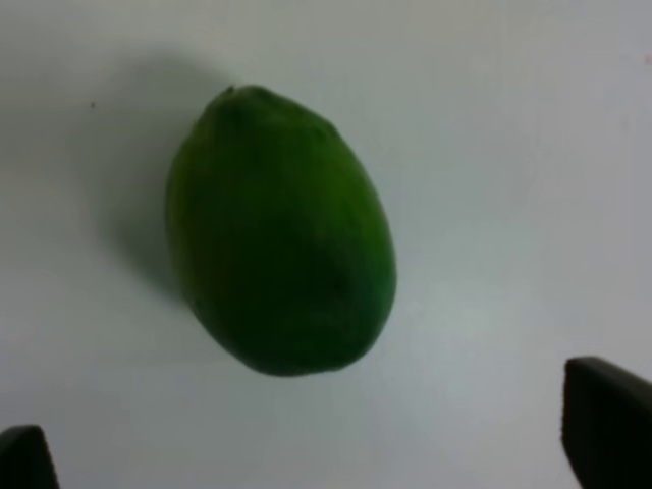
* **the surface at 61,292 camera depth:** 176 millimeters
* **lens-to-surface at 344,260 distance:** 137 millimeters
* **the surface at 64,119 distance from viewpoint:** 169 millimeters
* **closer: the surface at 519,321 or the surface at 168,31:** The surface at 168,31
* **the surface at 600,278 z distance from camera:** 229 millimeters
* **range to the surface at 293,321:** 137 millimeters
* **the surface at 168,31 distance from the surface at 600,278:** 171 millimeters
